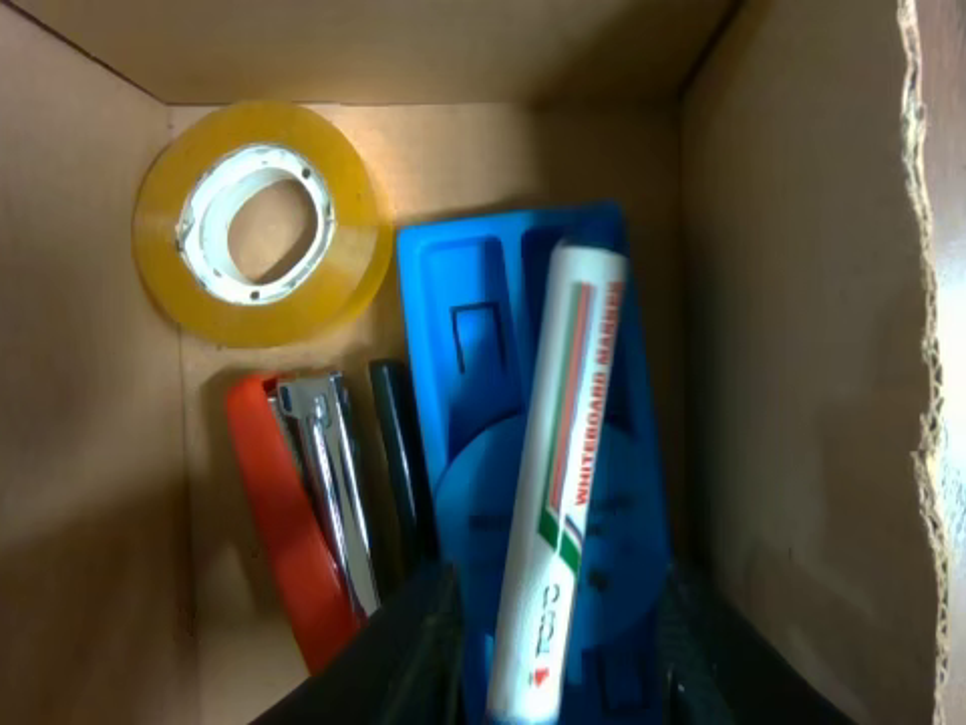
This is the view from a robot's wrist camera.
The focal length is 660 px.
Q1. Nudging the yellow tape roll sideways with fingers on its right side in the camera's view: toward the gripper or away from the gripper?
A1. Away from the gripper

Q2. To drag the box at <707, 111> away from the centre of the photo, which way should it be pulled, right or left?
A2. Right

Q3. To fix the centring error on the yellow tape roll, should the camera be rotated right or left?
A3. Left

